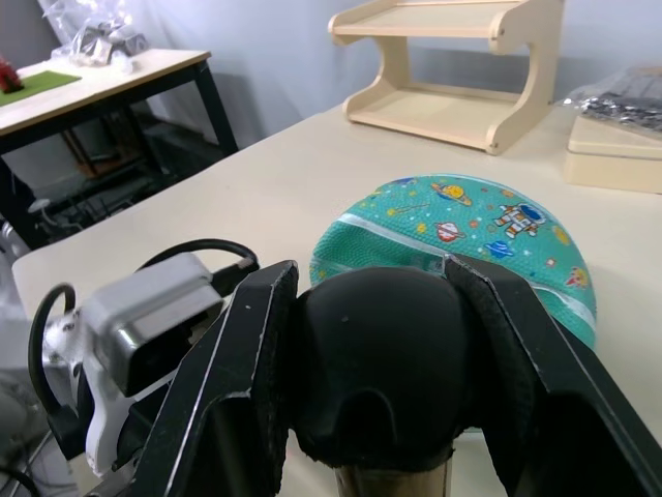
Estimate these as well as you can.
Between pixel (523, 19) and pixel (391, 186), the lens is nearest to pixel (391, 186).
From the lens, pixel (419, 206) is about 9.3 inches away.
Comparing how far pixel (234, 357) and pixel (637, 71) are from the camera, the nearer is pixel (234, 357).
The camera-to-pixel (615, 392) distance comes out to 2.3 inches.
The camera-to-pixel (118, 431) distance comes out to 6.6 inches.
